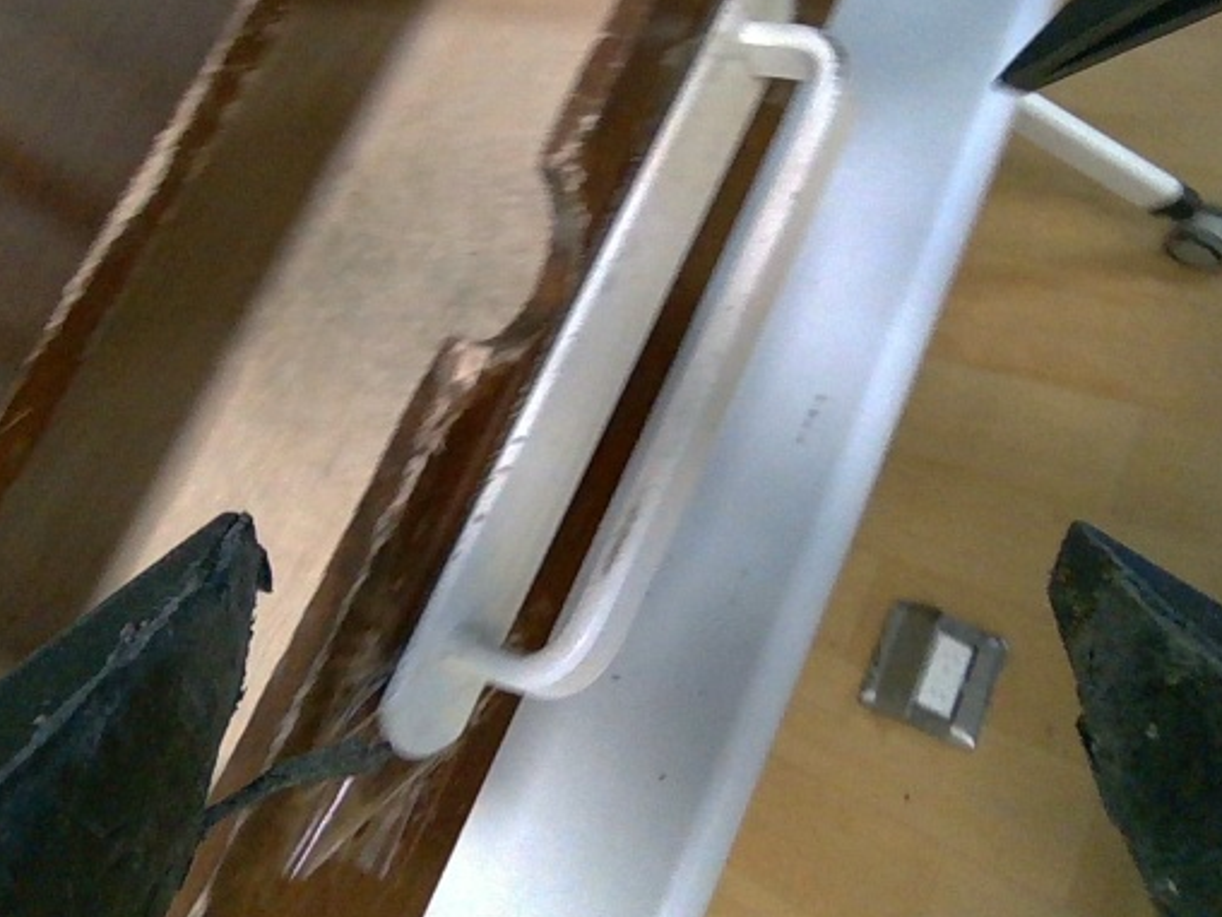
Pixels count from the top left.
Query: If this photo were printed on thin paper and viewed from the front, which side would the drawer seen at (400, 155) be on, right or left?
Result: left
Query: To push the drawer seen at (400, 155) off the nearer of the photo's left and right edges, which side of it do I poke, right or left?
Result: right
